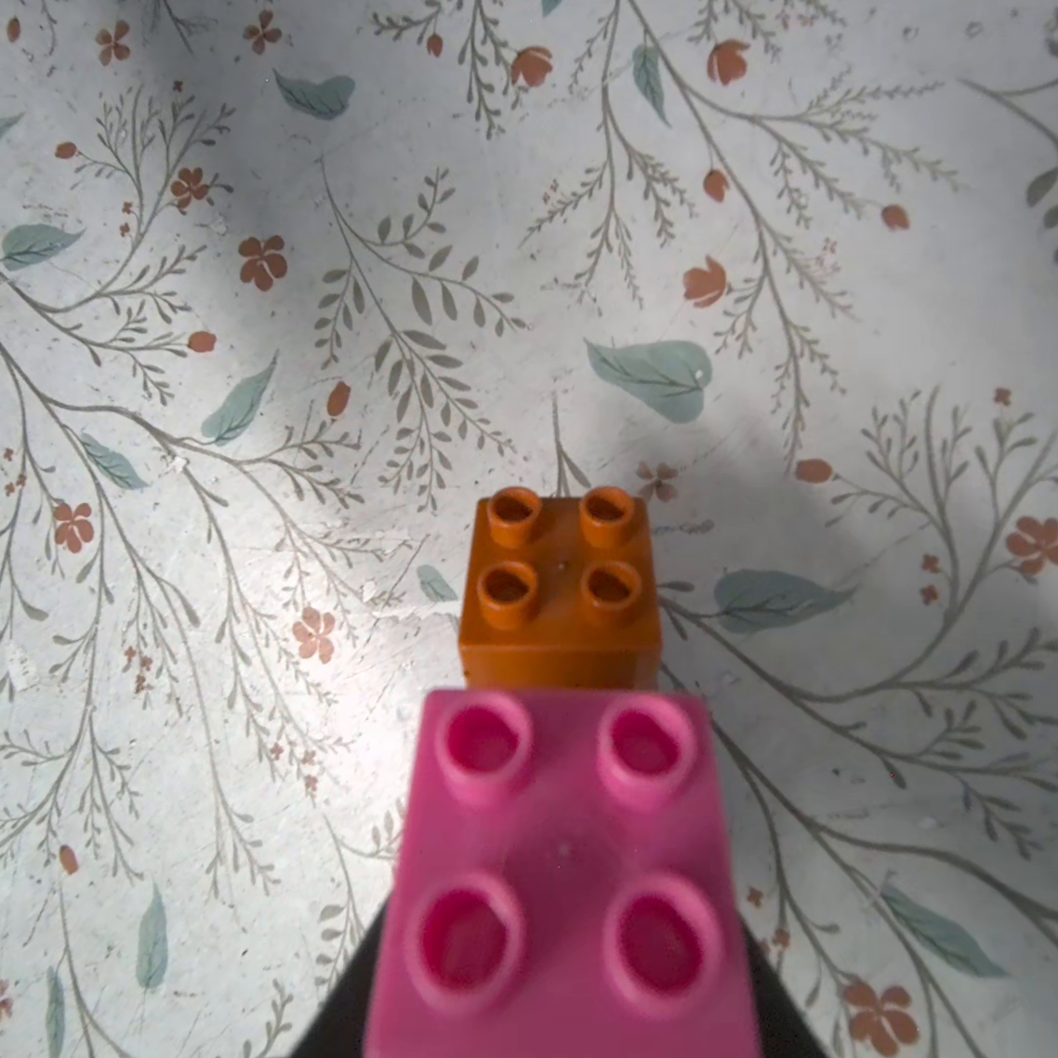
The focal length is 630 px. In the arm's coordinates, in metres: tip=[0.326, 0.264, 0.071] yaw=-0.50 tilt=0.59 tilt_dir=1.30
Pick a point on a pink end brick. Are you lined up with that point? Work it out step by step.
Pink end brick: at (562, 951)
Going straight down, the gripper lands at: (605, 774)
Error right in the image ≈ 0.005 m, after correcting for the viewing angle (in raw pixels, the point is left of the landing spot)
Error up in the image ≈ 0.011 m, after correcting for the viewing angle (in raw pixels, the point is below the landing spot)
Image right, in the arm's axes = (cos(yaw), sin(yaw)) = (cos(-0.50), sin(-0.50)) = (0.878, -0.479)
Image up, in the arm's axes = (-sin(yaw), cos(yaw)) = (0.479, 0.878)
Move = error right × image right + error up × image up = 0.005 × (0.878, -0.479) + 0.011 × (0.479, 0.878) = (0.010, 0.007) m
Target = tip + move = (0.326, 0.264) + (0.010, 0.007) = (0.336, 0.271) m
Distance to move = √(0.010² + 0.007²) = 0.012 m
Lined up (within 0.02 m)? 0.012 < 0.02, so yes
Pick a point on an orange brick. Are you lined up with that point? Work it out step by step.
Orange brick: at (562, 595)
Going straight down, the gripper lands at: (605, 774)
Error right in the image ≈ -0.001 m
Error up in the image ≈ 0.040 m
Image right, in the arm's axes = (cos(yaw), sin(yaw)) = (cos(-0.50), sin(-0.50)) = (0.878, -0.479)
Image up, in the arm's axes = (-sin(yaw), cos(yaw)) = (0.479, 0.878)
Move = error right × image right + error up × image up = -0.001 × (0.878, -0.479) + 0.040 × (0.479, 0.878) = (0.018, 0.036) m
Target = tip + move = (0.326, 0.264) + (0.018, 0.036) = (0.344, 0.300) m
Distance to move = √(0.018² + 0.036²) = 0.040 m
Lined up (within 0.02 m)? 0.040 ≥ 0.02, so no
